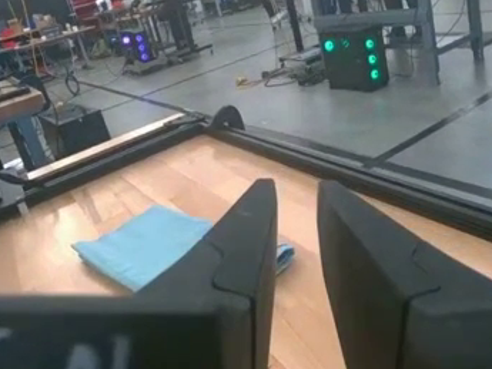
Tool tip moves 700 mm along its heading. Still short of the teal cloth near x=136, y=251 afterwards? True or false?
False.

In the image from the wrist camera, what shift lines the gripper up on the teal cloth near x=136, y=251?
Left by 135 mm / down by 230 mm.

